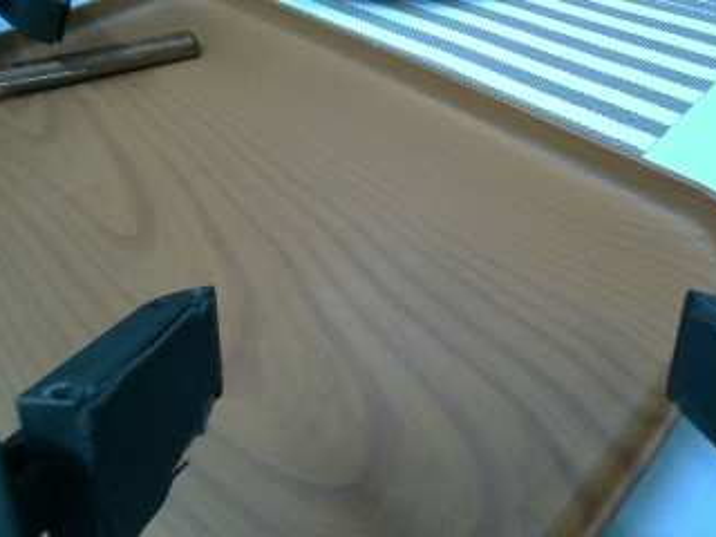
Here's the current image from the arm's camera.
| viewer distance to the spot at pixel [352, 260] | 16.8 cm |
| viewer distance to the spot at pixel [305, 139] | 21.5 cm |
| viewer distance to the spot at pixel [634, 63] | 23.2 cm |
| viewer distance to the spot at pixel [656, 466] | 11.5 cm |
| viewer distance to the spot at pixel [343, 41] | 25.6 cm |
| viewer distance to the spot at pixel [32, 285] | 18.0 cm |
